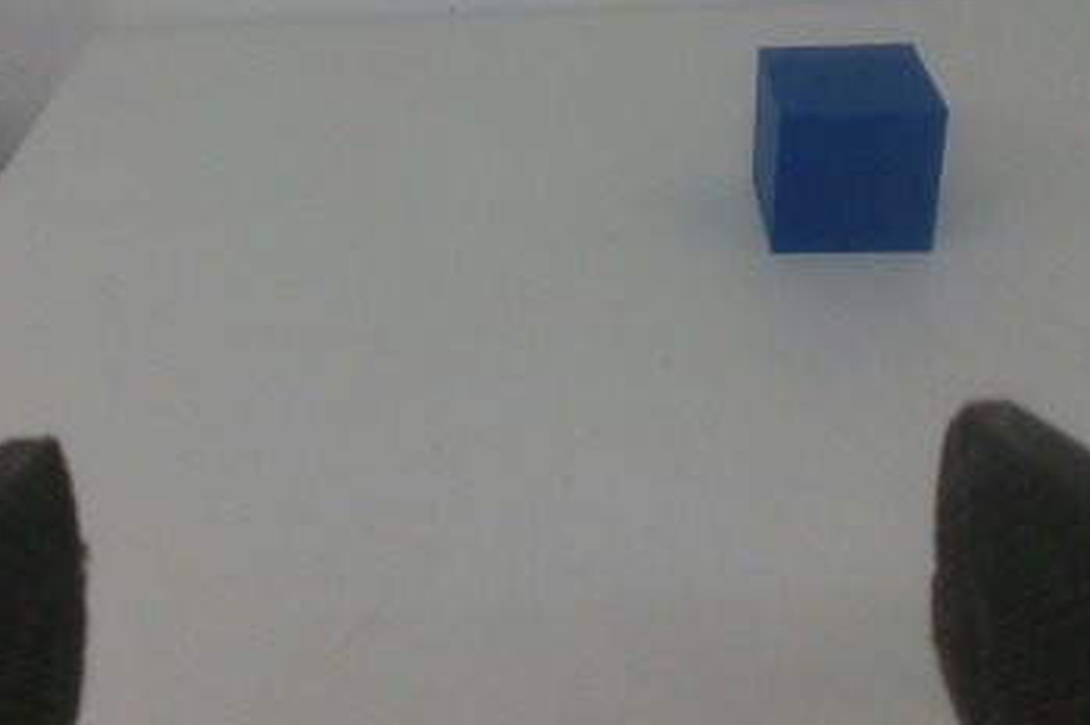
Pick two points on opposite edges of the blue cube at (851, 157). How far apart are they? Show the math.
Real span: about 7.0 cm
Endpoints: (851, 45), (851, 251)
Span in the image = 251 - 45 = 206 px
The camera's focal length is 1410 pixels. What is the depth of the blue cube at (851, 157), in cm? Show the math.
Distance from the camera = focal length * real span / span in the image = 1410 * 7.0 / 206 = 47.9 cm
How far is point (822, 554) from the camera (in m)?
0.34
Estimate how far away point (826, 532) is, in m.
0.35
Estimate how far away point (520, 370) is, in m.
0.42
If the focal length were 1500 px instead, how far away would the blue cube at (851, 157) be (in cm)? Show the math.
Distance from the camera = focal length * real span / span in the image = 1500 * 7.0 / 206 = 51.0 cm
